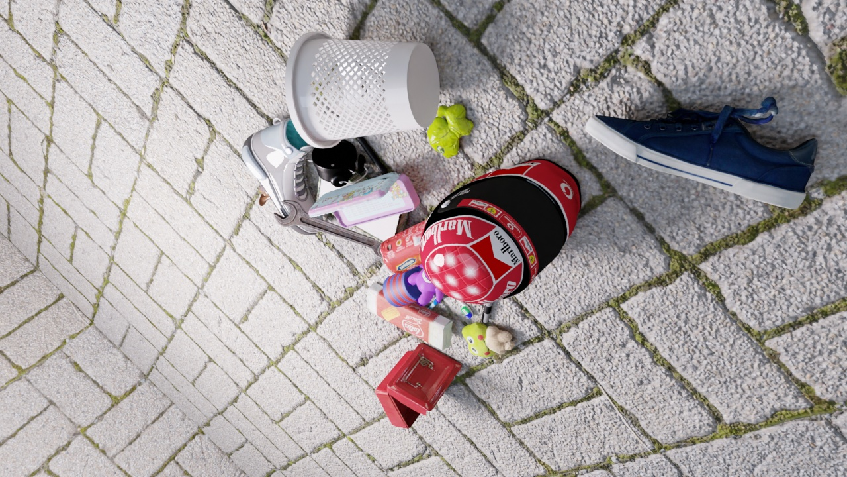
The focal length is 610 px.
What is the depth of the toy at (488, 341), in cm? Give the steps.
Opposite edges: (463, 337), (513, 337)
Actual size ≈ 10.7 cm
Apparent size = 513 − 463 = 50 px
Distance from the camera = focal length × actual size ÷ apparent size = 610 × 10.7 ÷ 50 = 130.5 cm
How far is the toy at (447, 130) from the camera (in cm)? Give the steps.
Opposite edges: (463, 105), (435, 150)
Actual size ≈ 9.3 cm
Apparent size = √((463 − 435)² + (150 − 105)²) = 53 px
Distance from the camera = focal length × actual size ÷ apparent size = 610 × 9.3 ÷ 53 = 107.0 cm
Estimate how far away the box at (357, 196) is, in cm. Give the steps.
Opposite edges: (308, 214), (414, 188)
Actual size ≈ 21.0 cm
Apparent size = √((414 − 308)² + (214 − 188)²) = 109 px
Distance from the camera = focal length × actual size ÷ apparent size = 610 × 21.0 ÷ 109 = 117.5 cm
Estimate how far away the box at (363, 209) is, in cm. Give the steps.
Opposite edges: (308, 214), (412, 183)
Actual size ≈ 22.6 cm
Apparent size = √((412 − 308)² + (214 − 183)²) = 109 px
Distance from the camera = focal length × actual size ÷ apparent size = 610 × 22.6 ÷ 109 = 126.5 cm
